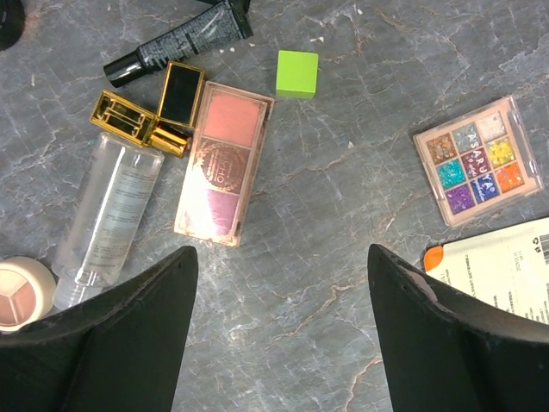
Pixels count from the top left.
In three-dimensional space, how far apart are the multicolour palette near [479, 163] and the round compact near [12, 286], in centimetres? About 33.3cm.
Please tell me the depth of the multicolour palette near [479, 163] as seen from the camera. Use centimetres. 25.6cm or so.
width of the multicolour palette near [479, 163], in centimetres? The multicolour palette near [479, 163]: about 7.3cm.
